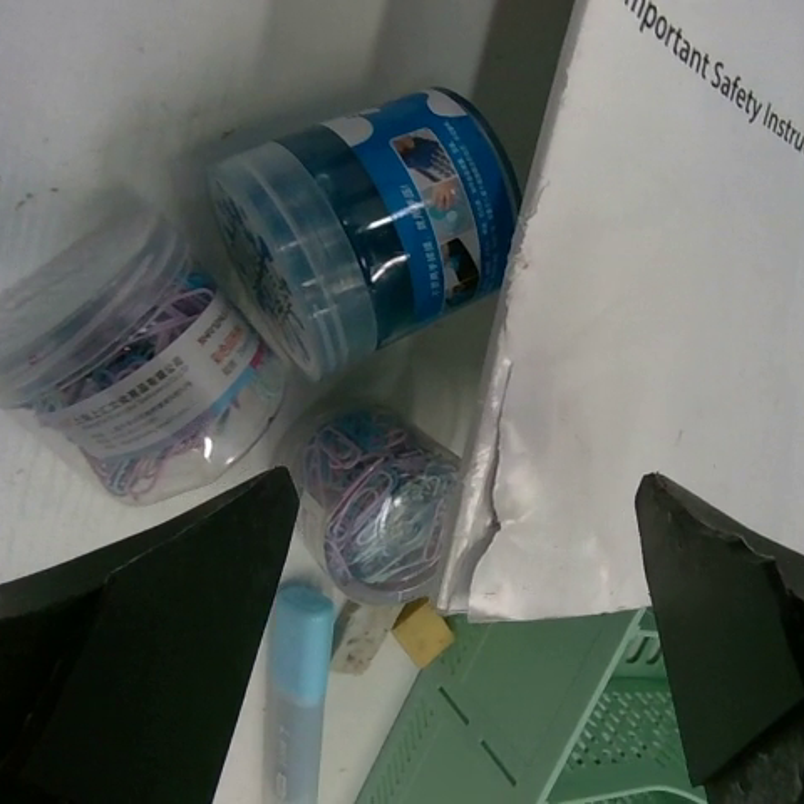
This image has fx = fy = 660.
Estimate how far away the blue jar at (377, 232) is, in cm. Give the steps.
Physical size ≈ 5.9 cm
Edge pixels: (332, 121), (417, 327)
Size in pixels = sqrt((417 - 332)^2 + (327 - 121)^2) = 223 px
Distance = focal length * physical size / size in pixels = 660 * 5.9 / 223 = 17.5 cm
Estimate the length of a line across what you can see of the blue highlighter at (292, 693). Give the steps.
Physical size ≈ 2.3 cm
Edge pixels: (269, 691), (324, 696)
Size in pixels = sqrt((324 - 269)^2 + (696 - 691)^2) = 55 px
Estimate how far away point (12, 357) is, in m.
0.140
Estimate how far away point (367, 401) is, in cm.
25.1
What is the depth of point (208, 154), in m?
0.193
